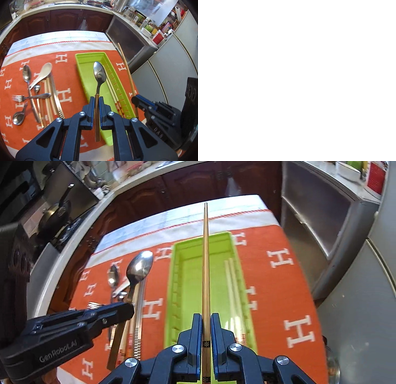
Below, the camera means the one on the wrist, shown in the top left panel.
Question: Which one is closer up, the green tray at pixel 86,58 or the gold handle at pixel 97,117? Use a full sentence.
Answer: Of the gold handle at pixel 97,117 and the green tray at pixel 86,58, the one nearer the lens is the gold handle.

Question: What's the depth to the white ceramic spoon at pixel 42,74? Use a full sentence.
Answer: The camera is separated from the white ceramic spoon at pixel 42,74 by 20.8 centimeters.

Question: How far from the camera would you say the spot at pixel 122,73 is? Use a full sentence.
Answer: Along the camera's viewing axis, the spot at pixel 122,73 is 33.1 centimeters out.

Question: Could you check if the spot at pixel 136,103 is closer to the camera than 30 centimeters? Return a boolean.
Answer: True

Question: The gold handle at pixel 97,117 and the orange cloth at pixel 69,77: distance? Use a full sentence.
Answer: The actual distance between the gold handle at pixel 97,117 and the orange cloth at pixel 69,77 is close to 18.2 centimeters.

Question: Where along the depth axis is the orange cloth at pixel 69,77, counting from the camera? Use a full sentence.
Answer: The orange cloth at pixel 69,77 sits 24.7 centimeters from the camera.

